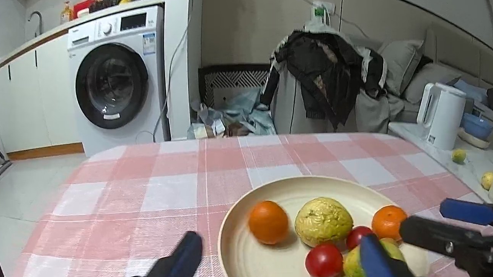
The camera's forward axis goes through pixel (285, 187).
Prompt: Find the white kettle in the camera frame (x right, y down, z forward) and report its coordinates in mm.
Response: (558, -209, 668)

